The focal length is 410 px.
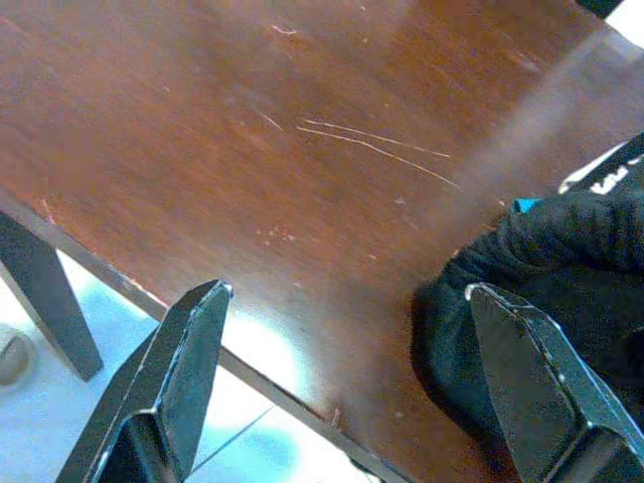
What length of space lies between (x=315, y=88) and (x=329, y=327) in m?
0.168

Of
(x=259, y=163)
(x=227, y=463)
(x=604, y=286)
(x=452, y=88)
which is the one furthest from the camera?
(x=227, y=463)

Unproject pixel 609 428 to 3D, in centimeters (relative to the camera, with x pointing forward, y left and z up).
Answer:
(6.4, -4.4, -2.9)

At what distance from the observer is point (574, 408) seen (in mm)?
66

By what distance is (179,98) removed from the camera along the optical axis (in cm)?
23.8

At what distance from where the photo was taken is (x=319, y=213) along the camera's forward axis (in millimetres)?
229

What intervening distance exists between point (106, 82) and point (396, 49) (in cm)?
22.4

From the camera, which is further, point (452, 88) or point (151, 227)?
point (452, 88)

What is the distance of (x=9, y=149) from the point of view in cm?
19.2

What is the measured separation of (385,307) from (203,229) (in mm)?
101

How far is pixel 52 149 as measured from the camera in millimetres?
199

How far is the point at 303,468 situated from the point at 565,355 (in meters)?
0.811

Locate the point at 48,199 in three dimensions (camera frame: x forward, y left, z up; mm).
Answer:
(187, 129, 19)

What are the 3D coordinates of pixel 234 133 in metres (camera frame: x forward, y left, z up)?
(0.239, 0.054, 0.063)

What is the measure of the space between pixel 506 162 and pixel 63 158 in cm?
28.8

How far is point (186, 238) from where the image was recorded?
0.200 meters

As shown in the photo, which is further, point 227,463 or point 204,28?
point 227,463

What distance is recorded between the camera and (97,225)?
0.189 meters

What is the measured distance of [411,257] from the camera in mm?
235

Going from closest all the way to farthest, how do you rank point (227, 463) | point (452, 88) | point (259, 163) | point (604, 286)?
point (604, 286) < point (259, 163) < point (452, 88) < point (227, 463)

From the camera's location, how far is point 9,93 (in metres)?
0.206

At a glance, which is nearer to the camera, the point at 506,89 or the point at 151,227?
the point at 151,227

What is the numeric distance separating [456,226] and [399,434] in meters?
0.132
